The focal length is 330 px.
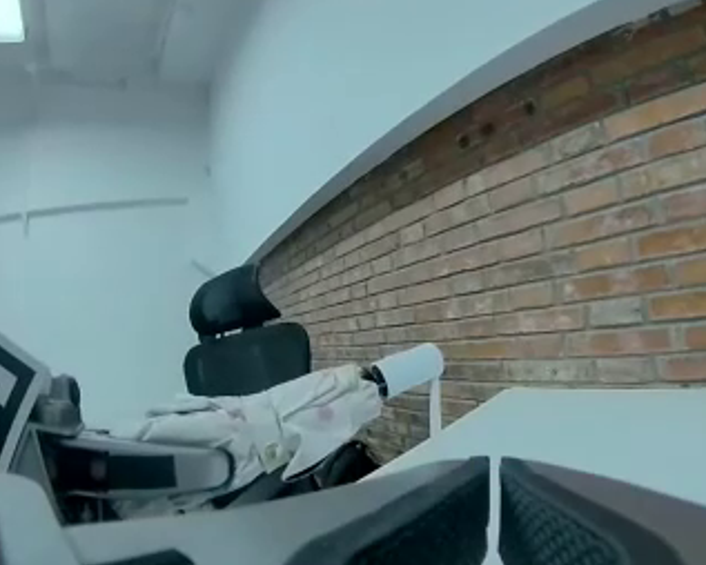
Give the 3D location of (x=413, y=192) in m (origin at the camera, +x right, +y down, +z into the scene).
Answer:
(0.166, -0.267, 0.979)

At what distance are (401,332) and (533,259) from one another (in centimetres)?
55.9

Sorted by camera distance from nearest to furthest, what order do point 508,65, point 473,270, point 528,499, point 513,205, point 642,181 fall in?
point 528,499, point 642,181, point 508,65, point 513,205, point 473,270

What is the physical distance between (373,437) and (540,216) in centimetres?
120.5

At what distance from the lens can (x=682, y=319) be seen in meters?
0.384

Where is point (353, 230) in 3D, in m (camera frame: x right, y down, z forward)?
(-0.004, -0.195, 1.302)

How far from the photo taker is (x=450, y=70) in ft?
2.063

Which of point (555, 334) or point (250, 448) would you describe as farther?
point (555, 334)

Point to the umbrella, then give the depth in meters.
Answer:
(275, 421), 0.242 meters

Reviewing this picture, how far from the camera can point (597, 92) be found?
0.476m

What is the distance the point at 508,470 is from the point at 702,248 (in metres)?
0.583

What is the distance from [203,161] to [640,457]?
137.93 inches

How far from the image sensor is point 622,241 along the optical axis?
0.473 m

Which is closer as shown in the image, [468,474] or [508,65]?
[468,474]

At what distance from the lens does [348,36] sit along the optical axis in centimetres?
97.5

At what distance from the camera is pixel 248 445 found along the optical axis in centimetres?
22.9

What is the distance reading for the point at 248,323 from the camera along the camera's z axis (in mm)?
1087

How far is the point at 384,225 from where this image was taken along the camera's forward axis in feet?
3.689
